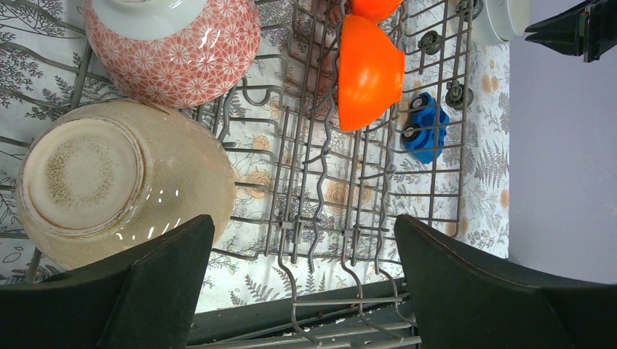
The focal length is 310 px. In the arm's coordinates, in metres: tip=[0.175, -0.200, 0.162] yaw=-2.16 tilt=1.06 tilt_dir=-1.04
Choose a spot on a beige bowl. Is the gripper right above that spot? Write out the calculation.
Beige bowl: pixel (127, 171)
Spot straight below the gripper: (234, 208)
Gap right in the image ≈ -0.067 m
Gap up in the image ≈ 0.021 m
Image right, in the arm's axes = (cos(yaw), sin(yaw)) = (cos(-2.16), sin(-2.16)) = (-0.556, -0.831)
Image up, in the arm's axes = (-sin(yaw), cos(yaw)) = (0.831, -0.556)
Move = gap right * image right + gap up * image up = -0.067 * (-0.556, -0.831) + 0.021 * (0.831, -0.556) = (0.055, 0.044) m
New position = tip + move = (0.175, -0.200) + (0.055, 0.044) = (0.230, -0.156) m
Length of the move = sqrt(0.055^2 + 0.044^2) = 0.070 m
Lined up (within 0.02 m)? 0.070 >= 0.02, so no
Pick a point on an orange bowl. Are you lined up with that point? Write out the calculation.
Orange bowl: pixel (371, 72)
Spot straight below the gripper: (234, 208)
Gap right in the image ≈ 0.117 m
Gap up in the image ≈ 0.115 m
Image right, in the arm's axes = (cos(yaw), sin(yaw)) = (cos(-2.16), sin(-2.16)) = (-0.556, -0.831)
Image up, in the arm's axes = (-sin(yaw), cos(yaw)) = (0.831, -0.556)
Move = gap right * image right + gap up * image up = 0.117 * (-0.556, -0.831) + 0.115 * (0.831, -0.556) = (0.031, -0.161) m
New position = tip + move = (0.175, -0.200) + (0.031, -0.161) = (0.206, -0.361) m
Length of the move = sqrt(0.031^2 + (-0.161)^2) = 0.164 m
Lined up (within 0.02 m)? 0.164 >= 0.02, so no
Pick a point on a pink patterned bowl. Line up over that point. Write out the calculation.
Pink patterned bowl: pixel (174, 46)
Spot straight below the gripper: (234, 208)
Gap right in the image ≈ -0.044 m
Gap up in the image ≈ 0.096 m
Image right, in the arm's axes = (cos(yaw), sin(yaw)) = (cos(-2.16), sin(-2.16)) = (-0.556, -0.831)
Image up, in the arm's axes = (-sin(yaw), cos(yaw)) = (0.831, -0.556)
Move = gap right * image right + gap up * image up = -0.044 * (-0.556, -0.831) + 0.096 * (0.831, -0.556) = (0.104, -0.017) m
New position = tip + move = (0.175, -0.200) + (0.104, -0.017) = (0.279, -0.217) m
Length of the move = sqrt(0.104^2 + (-0.017)^2) = 0.105 m
Lined up before moving (within 0.02 m)? 0.105 >= 0.02, so no
